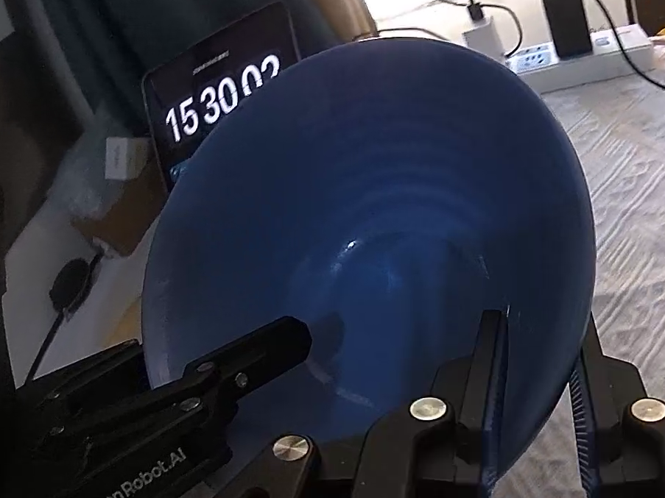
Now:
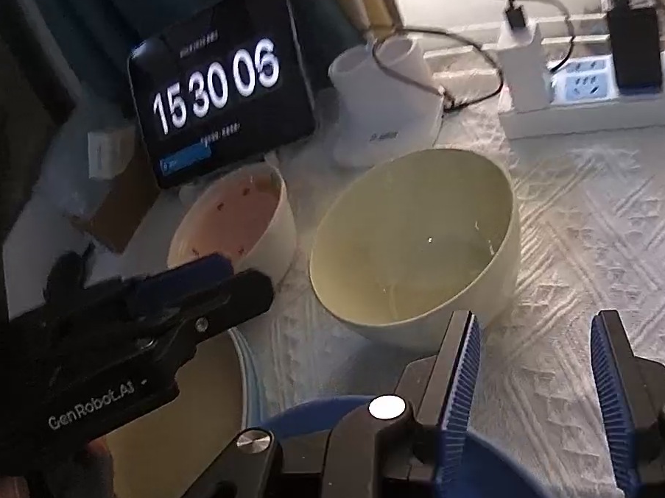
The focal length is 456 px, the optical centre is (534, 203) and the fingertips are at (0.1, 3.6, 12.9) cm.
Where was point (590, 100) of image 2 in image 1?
[538, 67]
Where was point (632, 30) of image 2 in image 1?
[564, 12]
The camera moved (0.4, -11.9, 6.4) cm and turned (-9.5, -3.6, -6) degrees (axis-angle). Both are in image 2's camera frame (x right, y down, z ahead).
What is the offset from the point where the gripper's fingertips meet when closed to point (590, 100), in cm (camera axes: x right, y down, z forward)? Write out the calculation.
In image 1: (538, 67)
Lens distortion: small
Without the rotation = (538, 67) rotated by (9.5, 3.6, 6) degrees = (587, -18)
Disparity in y = -18 - 100 = -118 px
Pixels from centre = -18 - 203 = -221 px
Depth = (focal length * move down - pixels from centre * move ahead) / disparity = (456 * (-11.9) - (-221) * 6.4) / (-118) = (-5426.4 - (-1414.4)) / (-118) = -4012 / (-118) = 34.0 cm
Right of the camera: about 4.3 cm
Down from the camera: about -7.9 cm
Offset = (right, down, depth) - fingertips = (4.3, -7.9, 34.0) - (0.1, 3.6, 12.9) = (4.2, -11.5, 21.1) cm
Between the fingers? no
